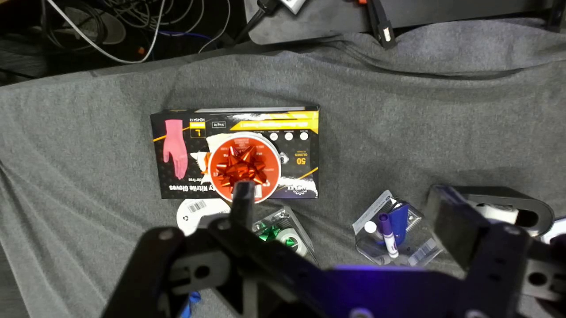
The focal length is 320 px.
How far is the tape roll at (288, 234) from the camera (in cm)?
53.0
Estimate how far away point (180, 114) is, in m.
0.457
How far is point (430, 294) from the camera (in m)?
0.086
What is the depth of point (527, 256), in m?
0.095
